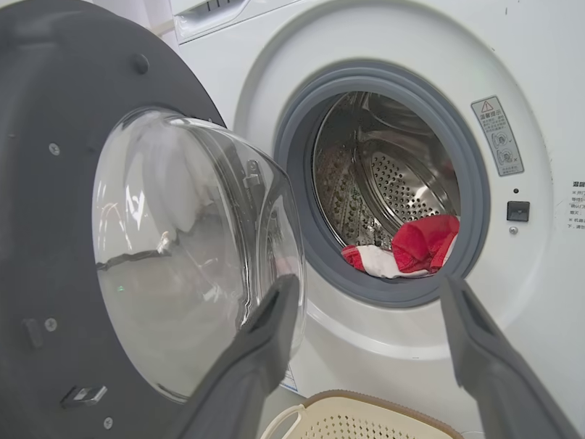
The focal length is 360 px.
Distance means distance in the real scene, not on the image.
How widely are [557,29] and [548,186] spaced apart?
13.6 centimetres

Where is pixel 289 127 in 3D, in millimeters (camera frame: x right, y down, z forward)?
(-3, -131, 537)

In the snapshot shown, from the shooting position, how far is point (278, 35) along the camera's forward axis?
1.589ft

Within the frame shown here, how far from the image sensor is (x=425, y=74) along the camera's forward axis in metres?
0.380

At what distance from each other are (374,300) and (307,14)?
0.393 metres

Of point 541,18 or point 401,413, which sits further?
point 401,413

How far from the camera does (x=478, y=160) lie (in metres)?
0.366

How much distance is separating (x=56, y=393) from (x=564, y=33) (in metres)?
0.438

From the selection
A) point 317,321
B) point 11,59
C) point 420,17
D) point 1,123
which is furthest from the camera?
point 317,321

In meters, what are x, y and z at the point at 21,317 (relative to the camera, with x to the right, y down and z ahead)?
(-0.140, 0.052, 0.204)

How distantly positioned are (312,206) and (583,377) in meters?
0.470

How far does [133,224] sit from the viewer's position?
0.912 ft

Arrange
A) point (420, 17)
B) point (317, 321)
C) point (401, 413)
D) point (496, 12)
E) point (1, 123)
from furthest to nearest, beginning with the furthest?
point (317, 321), point (401, 413), point (420, 17), point (496, 12), point (1, 123)

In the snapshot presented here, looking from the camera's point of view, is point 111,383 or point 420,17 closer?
point 111,383

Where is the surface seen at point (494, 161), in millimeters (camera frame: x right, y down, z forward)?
(212, -63, 354)

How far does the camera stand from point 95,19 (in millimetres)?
301

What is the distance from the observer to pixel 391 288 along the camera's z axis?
0.535 m

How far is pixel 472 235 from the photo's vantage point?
0.392 meters

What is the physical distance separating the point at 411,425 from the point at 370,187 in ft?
1.844

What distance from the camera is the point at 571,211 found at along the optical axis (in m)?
0.299

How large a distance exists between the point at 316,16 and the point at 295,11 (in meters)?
0.026

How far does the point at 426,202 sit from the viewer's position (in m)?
0.808

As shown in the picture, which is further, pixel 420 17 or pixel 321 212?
pixel 321 212
